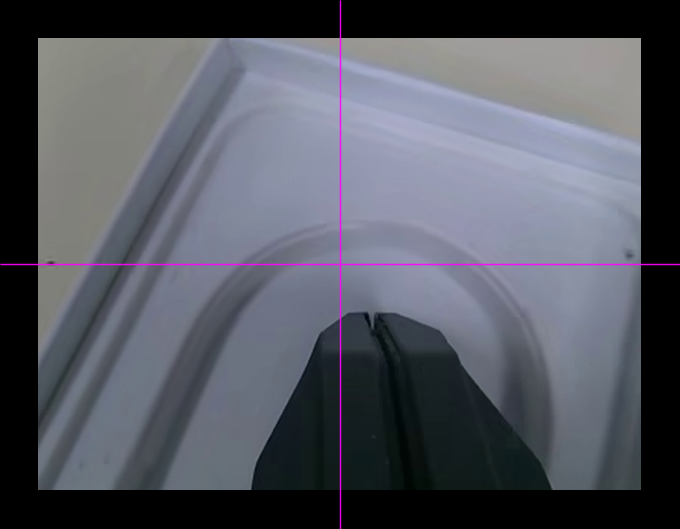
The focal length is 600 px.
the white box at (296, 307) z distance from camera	4.3 in
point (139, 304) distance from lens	4.2 in
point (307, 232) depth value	4.6 in
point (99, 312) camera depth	4.1 in
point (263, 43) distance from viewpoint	5.0 in
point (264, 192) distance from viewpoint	4.7 in
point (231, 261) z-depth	4.4 in
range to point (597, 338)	4.3 in
